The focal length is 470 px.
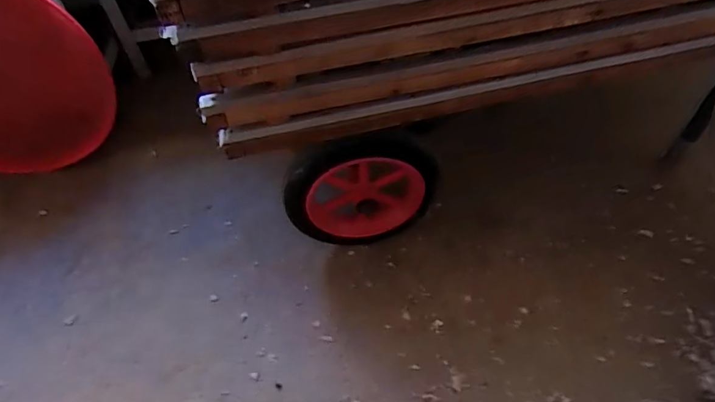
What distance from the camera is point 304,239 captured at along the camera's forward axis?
980 millimetres

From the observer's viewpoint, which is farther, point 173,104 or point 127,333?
point 173,104

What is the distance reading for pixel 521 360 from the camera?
2.585 feet

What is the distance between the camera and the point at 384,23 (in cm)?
53.5

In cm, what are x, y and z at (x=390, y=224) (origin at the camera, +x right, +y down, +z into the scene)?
(6.3, 4.3, 89.1)

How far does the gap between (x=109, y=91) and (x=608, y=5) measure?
1.031 m

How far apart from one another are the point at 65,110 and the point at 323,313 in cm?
79.1

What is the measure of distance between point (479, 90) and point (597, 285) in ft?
1.546

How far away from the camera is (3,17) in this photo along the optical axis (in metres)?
0.957

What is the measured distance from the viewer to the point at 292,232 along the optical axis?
0.987 m

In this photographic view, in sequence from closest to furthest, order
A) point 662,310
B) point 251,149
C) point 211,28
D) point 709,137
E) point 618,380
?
1. point 211,28
2. point 251,149
3. point 618,380
4. point 662,310
5. point 709,137

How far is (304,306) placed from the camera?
2.918 ft

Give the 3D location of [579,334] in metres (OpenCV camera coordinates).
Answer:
(0.374, 0.225, 0.799)

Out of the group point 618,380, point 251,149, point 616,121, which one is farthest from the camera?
point 616,121

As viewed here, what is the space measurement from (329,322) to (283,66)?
19.20 inches

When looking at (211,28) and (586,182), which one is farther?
(586,182)

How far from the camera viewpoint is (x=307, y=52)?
55.0 centimetres

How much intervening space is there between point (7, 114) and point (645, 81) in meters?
1.408

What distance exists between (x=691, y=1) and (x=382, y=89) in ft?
1.317

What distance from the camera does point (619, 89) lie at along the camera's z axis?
0.993m

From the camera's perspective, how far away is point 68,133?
3.766 feet

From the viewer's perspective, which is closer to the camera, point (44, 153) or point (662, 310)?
point (662, 310)

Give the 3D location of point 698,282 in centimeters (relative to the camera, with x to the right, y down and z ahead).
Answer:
(60.5, 14.5, 83.8)
